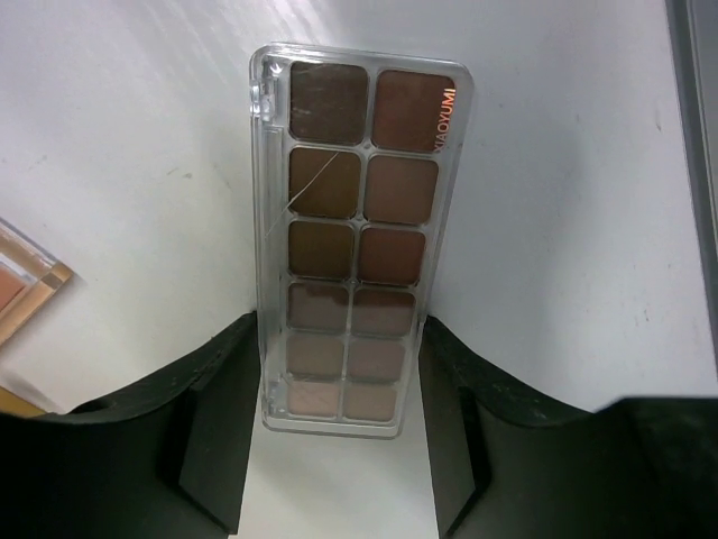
### What's the depth of the table at (583, 225) in this frame?
1: 5 cm
2: 13 cm
3: 20 cm
4: 8 cm
2

### What's the distance from my viewpoint to the long palette at (348, 241)?
1: 23 cm
2: 13 cm
2

### Which is further off, the spot at pixel (394, 509) or the spot at pixel (687, 371)?
1: the spot at pixel (687, 371)
2: the spot at pixel (394, 509)
2

